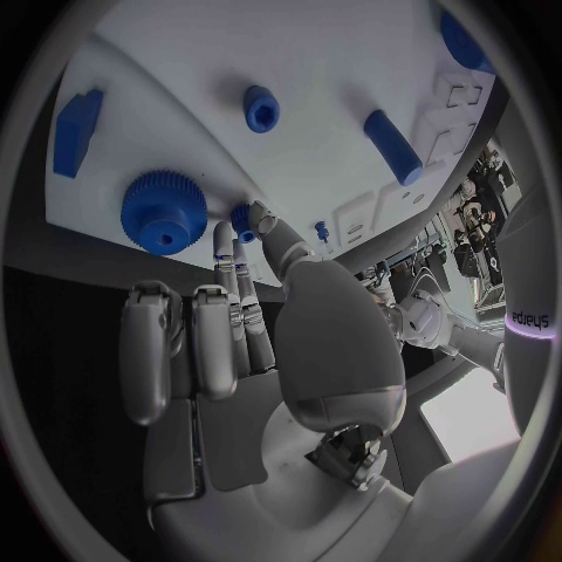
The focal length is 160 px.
Let me know the depth of pixel column 187, row 269. Give it in metres. Answer: 0.189 metres
camera to pixel column 415, row 268 distance pls
Give it in metres. Answer: 1.141 metres
Would pixel column 279, row 127 be more than 0.026 metres from the camera in this shot? Yes or no? Answer: yes
